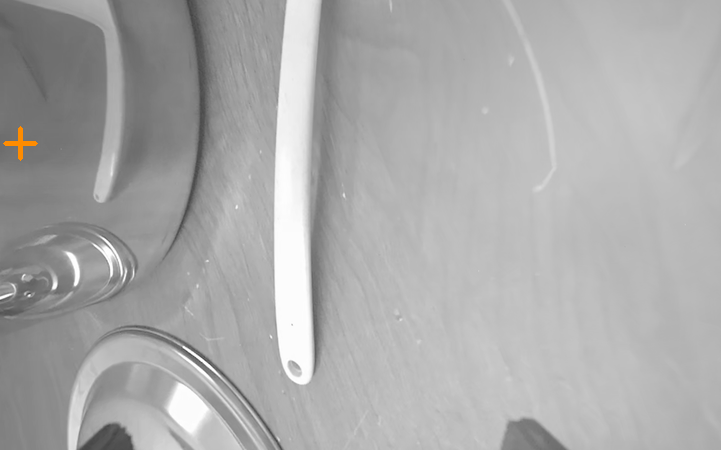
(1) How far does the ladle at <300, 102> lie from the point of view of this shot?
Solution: 164 mm.
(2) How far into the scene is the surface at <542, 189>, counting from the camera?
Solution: 135 mm.
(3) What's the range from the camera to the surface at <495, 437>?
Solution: 155 mm.
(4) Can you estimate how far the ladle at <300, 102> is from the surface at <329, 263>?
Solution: 64 mm.
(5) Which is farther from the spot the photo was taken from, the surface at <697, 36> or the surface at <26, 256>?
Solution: The surface at <26, 256>.
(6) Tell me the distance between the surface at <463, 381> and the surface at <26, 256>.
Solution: 178 mm.
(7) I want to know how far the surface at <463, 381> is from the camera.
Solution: 158 mm.
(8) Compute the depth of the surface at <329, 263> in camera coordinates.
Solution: 179 mm.
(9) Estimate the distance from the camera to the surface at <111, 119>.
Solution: 165 mm.
